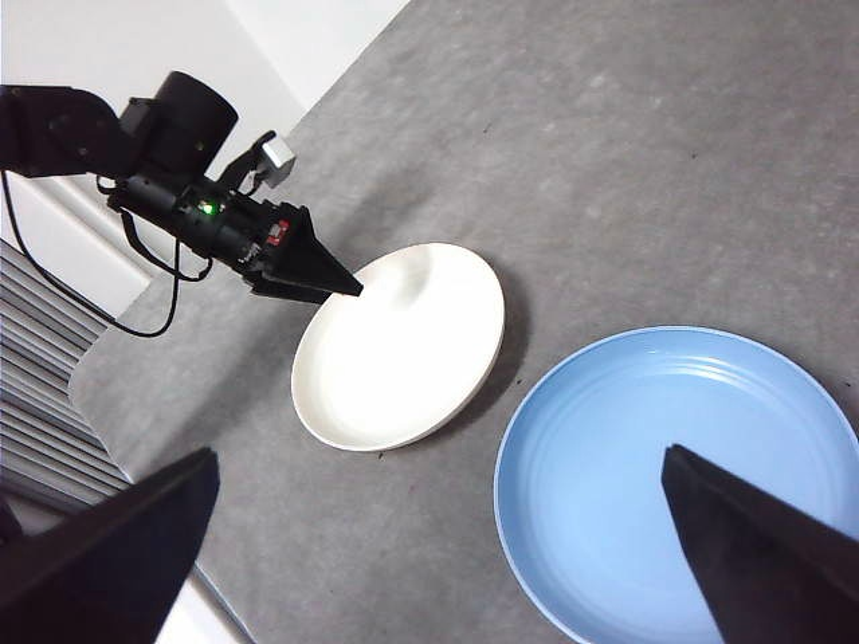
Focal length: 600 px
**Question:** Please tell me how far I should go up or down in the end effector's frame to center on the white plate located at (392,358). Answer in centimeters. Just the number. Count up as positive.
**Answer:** -14.5

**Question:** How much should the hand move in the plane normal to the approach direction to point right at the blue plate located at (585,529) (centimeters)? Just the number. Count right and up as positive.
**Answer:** [8.6, -17.4]

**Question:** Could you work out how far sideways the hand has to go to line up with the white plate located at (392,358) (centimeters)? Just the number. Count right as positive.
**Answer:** -4.1

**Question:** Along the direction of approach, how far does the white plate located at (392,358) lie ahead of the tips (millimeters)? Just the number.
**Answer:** 364

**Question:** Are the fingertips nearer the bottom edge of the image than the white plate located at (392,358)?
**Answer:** yes

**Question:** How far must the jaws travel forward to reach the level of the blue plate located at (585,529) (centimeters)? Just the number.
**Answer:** 18.7

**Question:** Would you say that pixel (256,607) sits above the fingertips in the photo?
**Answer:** no

